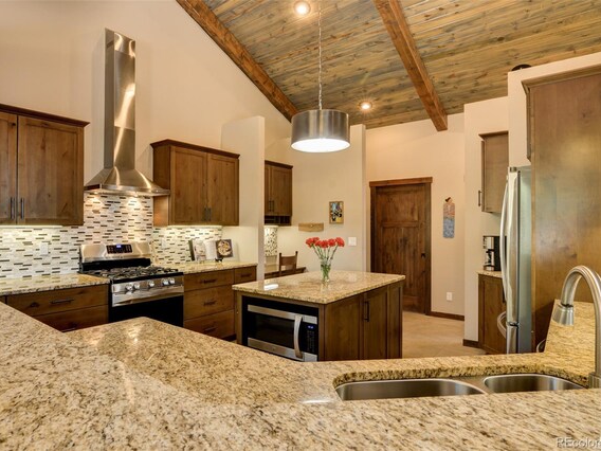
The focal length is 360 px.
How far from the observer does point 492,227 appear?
13.8ft

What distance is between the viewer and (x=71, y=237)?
3.54 m

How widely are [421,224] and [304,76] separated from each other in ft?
10.2

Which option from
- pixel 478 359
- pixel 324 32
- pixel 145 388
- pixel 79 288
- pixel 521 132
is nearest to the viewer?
pixel 145 388

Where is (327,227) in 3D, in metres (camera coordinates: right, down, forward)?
(0.40, 0.02, 5.42)

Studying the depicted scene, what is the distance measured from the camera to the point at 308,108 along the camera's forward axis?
6.34 metres

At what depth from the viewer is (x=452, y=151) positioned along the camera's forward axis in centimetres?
573

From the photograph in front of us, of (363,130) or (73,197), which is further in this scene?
(363,130)

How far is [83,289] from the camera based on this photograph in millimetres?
2939

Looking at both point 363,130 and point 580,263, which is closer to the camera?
point 580,263

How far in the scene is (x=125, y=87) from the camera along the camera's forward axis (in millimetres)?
3804

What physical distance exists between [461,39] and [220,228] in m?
3.91

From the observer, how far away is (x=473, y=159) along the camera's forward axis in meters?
4.36

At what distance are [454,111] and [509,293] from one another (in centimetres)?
376

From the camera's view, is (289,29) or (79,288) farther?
(289,29)

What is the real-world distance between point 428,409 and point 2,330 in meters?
1.25

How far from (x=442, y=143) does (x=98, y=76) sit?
492 centimetres

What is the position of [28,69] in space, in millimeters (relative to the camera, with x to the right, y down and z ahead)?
(-2609, -1493, 3287)

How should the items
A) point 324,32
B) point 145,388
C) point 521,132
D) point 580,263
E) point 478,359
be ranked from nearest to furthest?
point 145,388 < point 478,359 < point 580,263 < point 521,132 < point 324,32

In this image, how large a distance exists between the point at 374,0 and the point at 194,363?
423 centimetres

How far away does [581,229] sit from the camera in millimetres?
2181

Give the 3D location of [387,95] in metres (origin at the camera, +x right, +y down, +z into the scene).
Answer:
(1.35, -2.02, 5.59)

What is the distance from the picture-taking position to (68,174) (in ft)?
10.5
